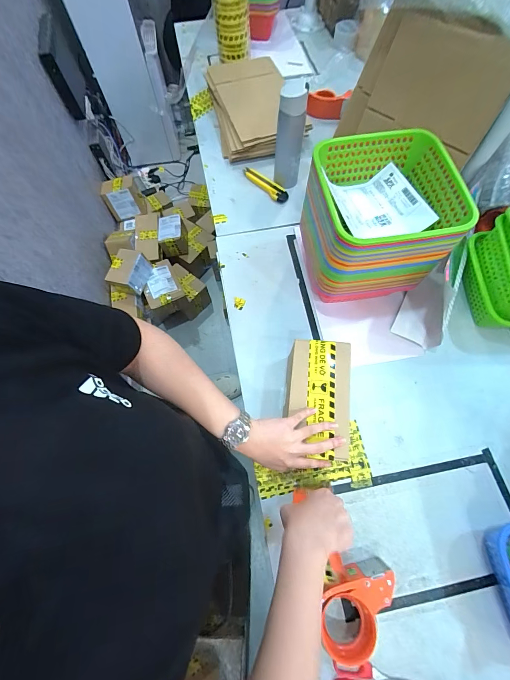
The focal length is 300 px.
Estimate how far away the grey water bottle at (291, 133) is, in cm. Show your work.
Edges: (297, 78), (286, 189)
Real size across the view ~ 26.6 cm
Size in the image = sqrt((297 - 286)**2 + (189 - 78)**2) = 112 px
Distance from the camera = focal length * real size / size in the image = 300 * 26.6 / 112 = 71.2 cm
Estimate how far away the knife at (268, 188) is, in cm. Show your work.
Edges: (245, 168), (287, 201)
Real size across the view ~ 14.4 cm
Size in the image = sqrt((287 - 245)**2 + (201 - 168)**2) = 53 px
Distance from the camera = focal length * real size / size in the image = 300 * 14.4 / 53 = 81.5 cm
